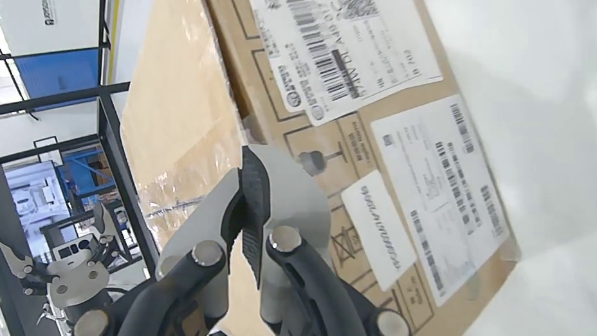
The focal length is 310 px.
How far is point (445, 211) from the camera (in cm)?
17.7
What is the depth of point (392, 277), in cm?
15.0
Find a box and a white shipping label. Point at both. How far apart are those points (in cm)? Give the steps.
Box: pixel (330, 14), depth ≈ 16.0 cm
White shipping label: pixel (370, 205), depth ≈ 15.1 cm
Offset in the image plane ≈ 10.0 cm
Depth offset = 16.0 − 15.1 = 0.9 cm
Total distance = √(offset in the image plane² + depth offset²) = √(10.0² + 0.9²) = 10.0 cm
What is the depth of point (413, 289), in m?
0.16
